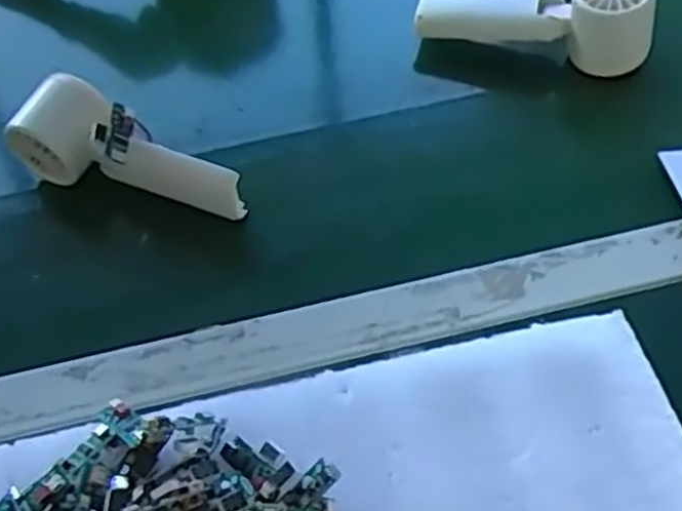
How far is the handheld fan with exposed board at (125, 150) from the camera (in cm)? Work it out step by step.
Opposite edges: (31, 93), (243, 220)
Actual size: about 15.9 cm
Size in pixels = sqrt((243 - 31)^2 + (220 - 93)^2) = 247 px
Focal length: about 780 px
Distance from the camera = focal length * actual size / size in pixels = 780 * 15.9 / 247 = 50.2 cm
